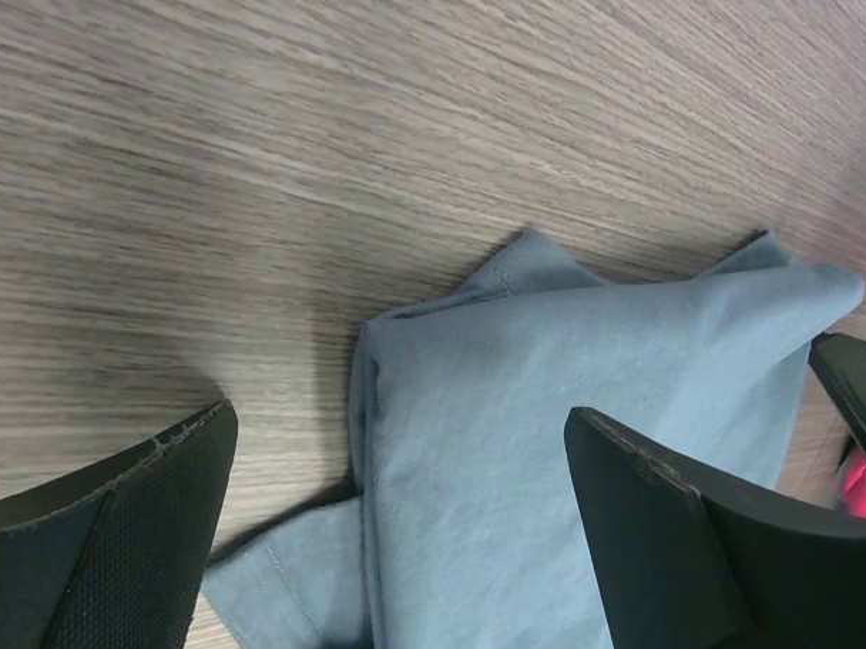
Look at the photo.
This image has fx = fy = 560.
How far would the fingers have to move in a straight line to touch the blue-grey cloth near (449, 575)? Roughly is fine.
Something like 8 centimetres.
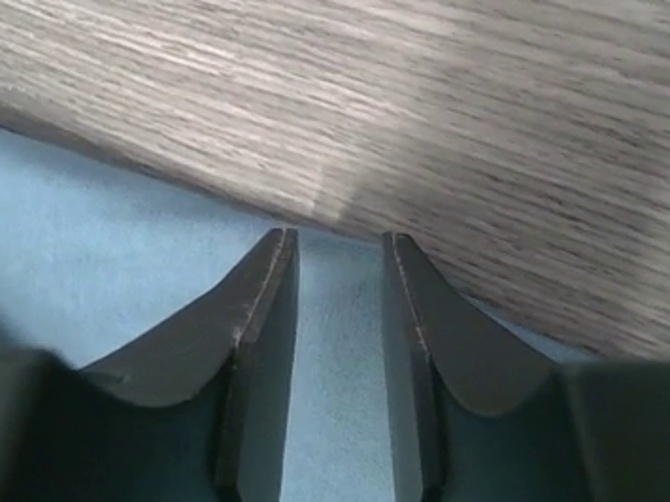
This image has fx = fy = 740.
How far would the fingers have to move in a straight line to touch the blue-grey cloth near (48, 246)? Roughly is fine.
Something like 9 centimetres.
